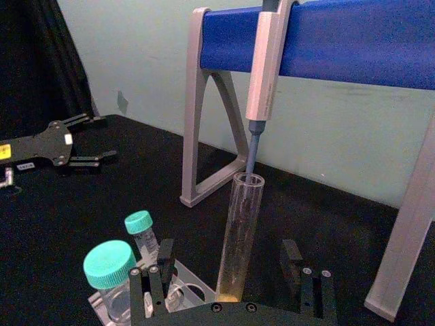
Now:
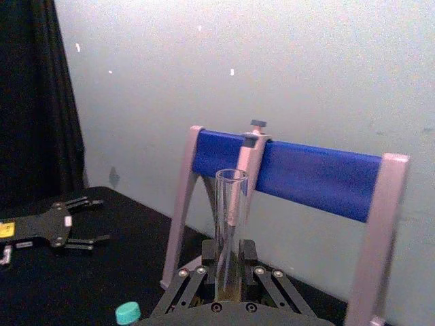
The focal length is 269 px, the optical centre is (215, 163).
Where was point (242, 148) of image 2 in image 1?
[262, 14]
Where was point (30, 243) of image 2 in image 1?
[32, 164]
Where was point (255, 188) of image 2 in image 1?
[279, 73]
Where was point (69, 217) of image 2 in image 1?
[69, 135]
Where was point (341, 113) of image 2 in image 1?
out of view
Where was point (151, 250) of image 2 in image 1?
[167, 170]
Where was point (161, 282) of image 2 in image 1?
[180, 197]
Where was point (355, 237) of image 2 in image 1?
[403, 132]
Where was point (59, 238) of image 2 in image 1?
[61, 157]
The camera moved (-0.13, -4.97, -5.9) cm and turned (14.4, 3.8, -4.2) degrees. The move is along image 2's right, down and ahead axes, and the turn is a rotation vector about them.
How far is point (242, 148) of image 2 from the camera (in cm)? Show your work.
Match in image 1: (262, 14)
Lens distortion: small
Corrected for the turn = (262, 14) rotated by (-14.4, -3.8, 4.2) degrees = (247, 97)
Disparity in y = 97 - 148 = -51 px
Pixels from centre = 97 - 163 = -66 px
Depth = (focal length * move down - pixels from centre * move ahead) / disparity = (269 * (-4.97) - (-66) * (-5.9)) / (-51) = (-1336.93 - 389.4) / (-51) = -1726.33 / (-51) = 33.8 cm
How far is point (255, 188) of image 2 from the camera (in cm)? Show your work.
Match in image 1: (279, 73)
Lens distortion: small
Corrected for the turn = (279, 73) rotated by (-14.4, -3.8, 4.2) degrees = (261, 148)
Disparity in y = 148 - 188 = -40 px
Pixels from centre = 148 - 163 = -15 px
Depth = (focal length * move down - pixels from centre * move ahead) / disparity = (269 * (-4.97) - (-15) * (-5.9)) / (-40) = (-1336.93 - 88.5) / (-40) = -1425.43 / (-40) = 35.6 cm
